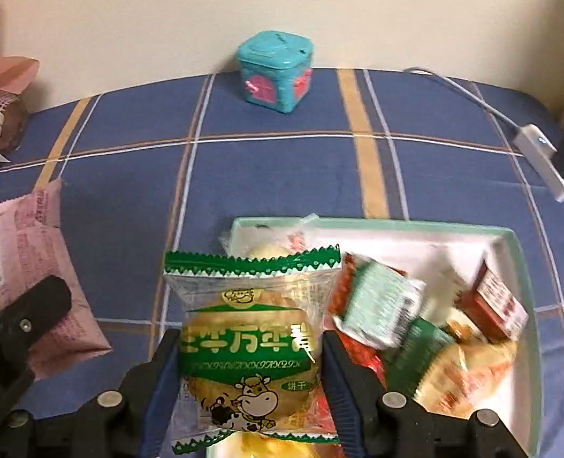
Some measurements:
### Find the small teal box. Give the pixel, then the depth in cm.
(277,74), 35.9 cm

### Give a pixel on the pale green tray, and its distance along the optical axis in cm.
(526,280), 26.0 cm

### What distance separates the spot at (423,388) from the camera?
20.0 cm

